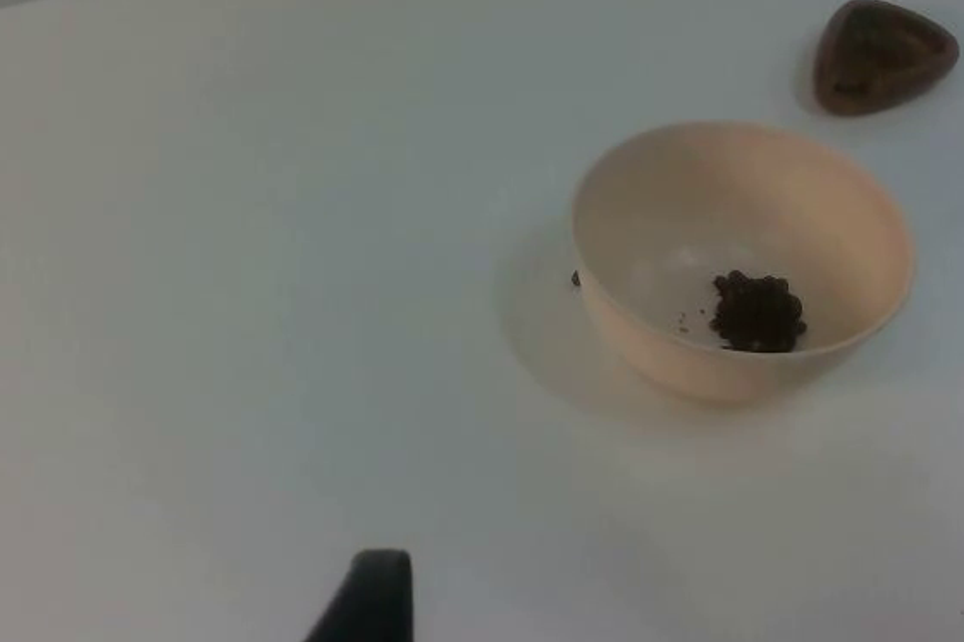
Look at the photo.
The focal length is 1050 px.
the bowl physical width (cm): 14.1
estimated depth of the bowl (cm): 52.5
